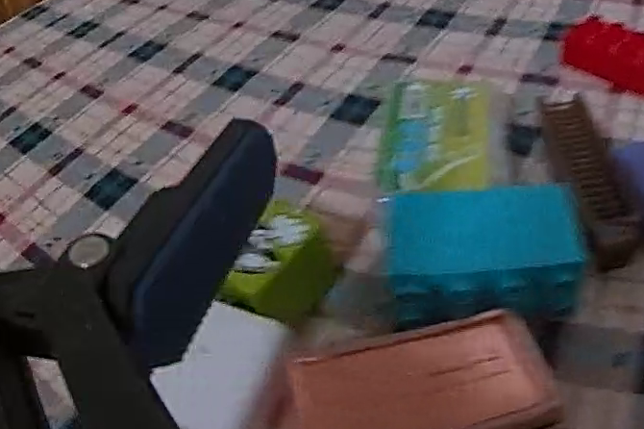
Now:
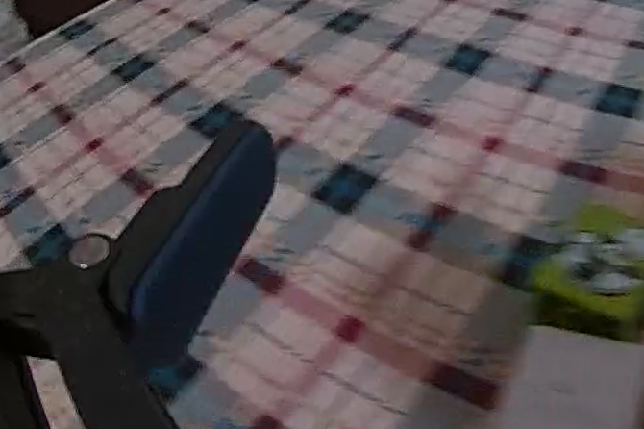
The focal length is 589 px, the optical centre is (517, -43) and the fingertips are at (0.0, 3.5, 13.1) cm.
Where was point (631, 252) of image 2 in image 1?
[275, 237]
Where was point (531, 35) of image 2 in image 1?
[297, 53]
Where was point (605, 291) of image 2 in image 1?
[243, 269]
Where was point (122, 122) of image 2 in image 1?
out of view
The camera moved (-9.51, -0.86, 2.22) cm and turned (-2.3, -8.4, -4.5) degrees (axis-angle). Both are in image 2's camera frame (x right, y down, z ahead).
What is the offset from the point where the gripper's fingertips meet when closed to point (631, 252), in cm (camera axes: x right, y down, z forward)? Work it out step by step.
Match in image 1: (275, 237)
Lens distortion: too large to triangulate
Depth ≈ 15.8 cm
Right of the camera ≈ 3.4 cm
Down from the camera ≈ 8.8 cm
From the fingertips = (right, down, depth) - fingertips = (3.4, 8.8, 15.8) - (0.0, 3.5, 13.1) = (3.4, 5.3, 2.7) cm
Is that point where the fingertips would close? no
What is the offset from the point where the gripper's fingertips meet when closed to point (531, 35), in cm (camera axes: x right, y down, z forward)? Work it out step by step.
Match in image 1: (297, 53)
Lens distortion: too large to triangulate
Depth ≈ 33.2 cm
Right of the camera = (x - centre x) * depth / focal length = (531 - 517) * 33.2 / 589 = 0.8 cm
Down from the camera = (y - centre y) * depth / focal length = (35 - (-43)) * 33.2 / 589 = 4.4 cm
From the fingertips = (right, down, depth) - fingertips = (0.8, 4.4, 33.2) - (0.0, 3.5, 13.1) = (0.8, 0.9, 20.1) cm
Is that point where the fingertips would close? no
